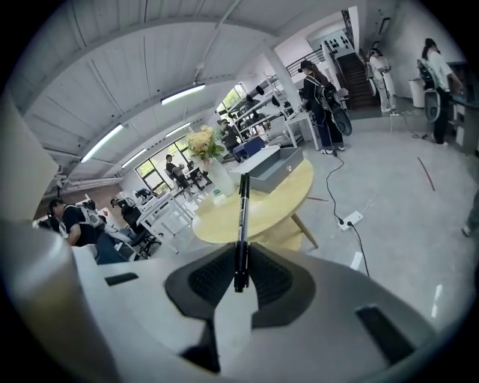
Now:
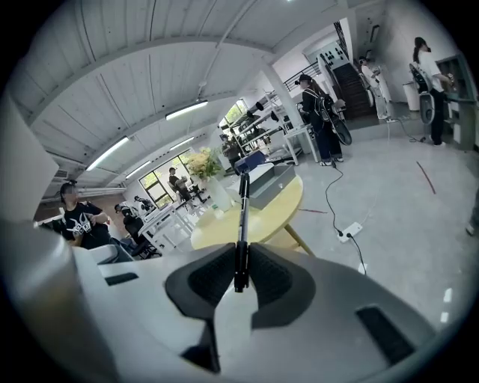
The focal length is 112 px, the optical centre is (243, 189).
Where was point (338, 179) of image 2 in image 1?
[339, 168]
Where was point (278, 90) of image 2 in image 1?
[279, 74]
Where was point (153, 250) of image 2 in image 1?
[152, 239]
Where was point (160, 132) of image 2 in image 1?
[155, 118]
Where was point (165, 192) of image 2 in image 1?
[162, 180]
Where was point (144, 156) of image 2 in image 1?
[139, 144]
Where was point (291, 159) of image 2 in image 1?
[291, 146]
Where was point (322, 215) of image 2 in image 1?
[322, 202]
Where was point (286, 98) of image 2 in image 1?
[288, 83]
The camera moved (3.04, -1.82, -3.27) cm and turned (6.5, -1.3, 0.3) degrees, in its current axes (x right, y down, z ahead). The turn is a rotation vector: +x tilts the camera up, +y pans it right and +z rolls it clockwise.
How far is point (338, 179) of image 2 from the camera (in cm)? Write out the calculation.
Match in image 1: (339, 168)
Lens distortion: too large to triangulate
Estimated depth ≈ 131.4 cm
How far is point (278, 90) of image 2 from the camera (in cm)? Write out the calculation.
Match in image 1: (279, 74)
Lens distortion: too large to triangulate
Estimated depth ≈ 229.6 cm
